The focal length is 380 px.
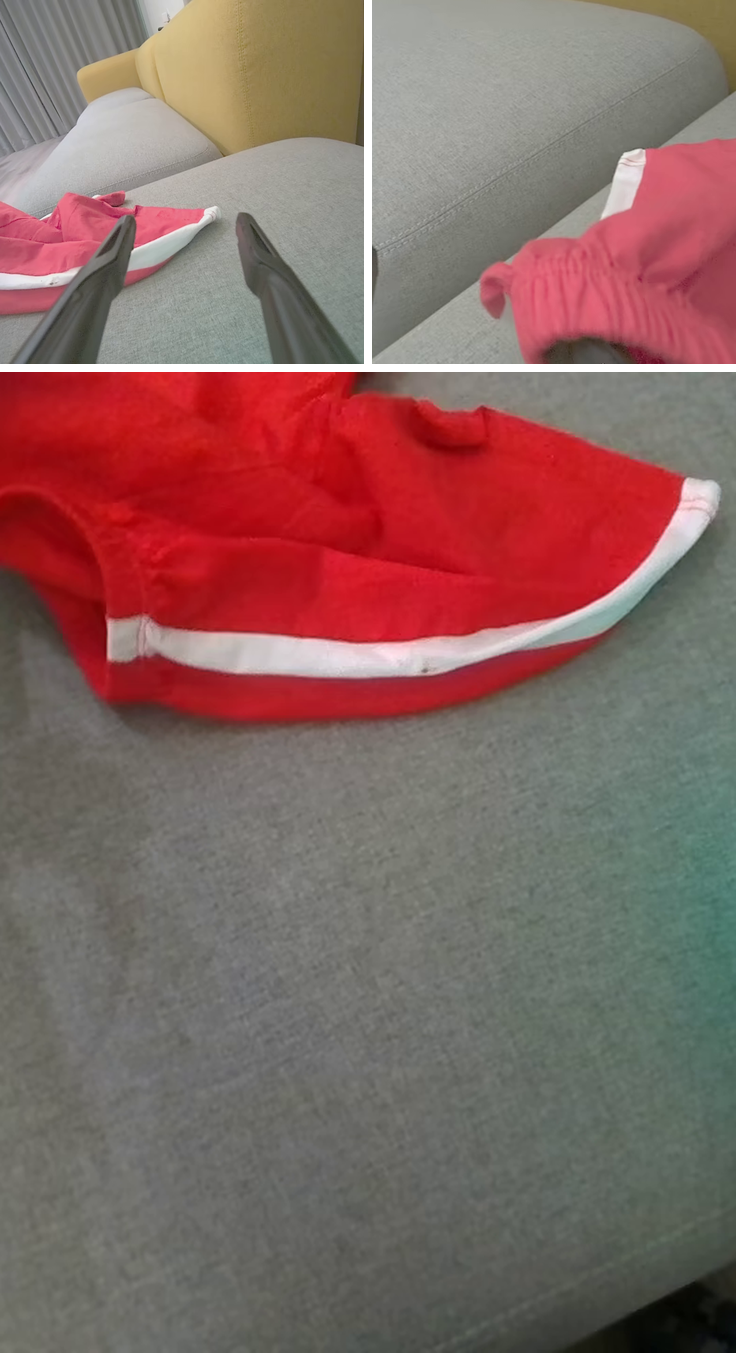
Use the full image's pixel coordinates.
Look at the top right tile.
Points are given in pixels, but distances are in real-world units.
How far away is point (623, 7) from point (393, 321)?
0.580 meters

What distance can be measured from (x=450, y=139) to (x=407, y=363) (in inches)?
9.10

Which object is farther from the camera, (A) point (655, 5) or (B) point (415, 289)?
(A) point (655, 5)

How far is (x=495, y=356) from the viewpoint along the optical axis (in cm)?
18.4

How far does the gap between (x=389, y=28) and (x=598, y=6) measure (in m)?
0.327

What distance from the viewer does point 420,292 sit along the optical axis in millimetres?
308

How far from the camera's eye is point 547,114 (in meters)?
0.399

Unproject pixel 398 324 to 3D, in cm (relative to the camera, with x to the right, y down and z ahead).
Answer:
(-13.1, 12.4, 29.9)

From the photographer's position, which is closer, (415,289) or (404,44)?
(415,289)

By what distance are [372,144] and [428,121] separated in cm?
6.3

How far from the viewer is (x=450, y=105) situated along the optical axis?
40.2 cm

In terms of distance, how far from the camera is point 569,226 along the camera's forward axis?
0.910ft

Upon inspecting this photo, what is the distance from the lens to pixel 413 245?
30.7 cm

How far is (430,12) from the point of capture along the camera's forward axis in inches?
25.52

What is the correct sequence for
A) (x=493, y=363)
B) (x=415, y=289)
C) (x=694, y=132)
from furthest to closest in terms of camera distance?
(x=694, y=132) > (x=415, y=289) > (x=493, y=363)

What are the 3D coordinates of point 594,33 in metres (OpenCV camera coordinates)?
(0.044, -0.176, 0.502)

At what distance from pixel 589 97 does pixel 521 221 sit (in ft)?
0.488

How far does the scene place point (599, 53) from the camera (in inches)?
18.29

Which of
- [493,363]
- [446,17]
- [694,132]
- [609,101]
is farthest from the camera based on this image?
[446,17]

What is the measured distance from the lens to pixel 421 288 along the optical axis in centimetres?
30.9

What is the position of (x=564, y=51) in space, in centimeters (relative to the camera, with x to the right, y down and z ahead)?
(0.9, -14.7, 46.8)

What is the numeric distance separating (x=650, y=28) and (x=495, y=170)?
28.9 cm

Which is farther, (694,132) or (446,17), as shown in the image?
(446,17)
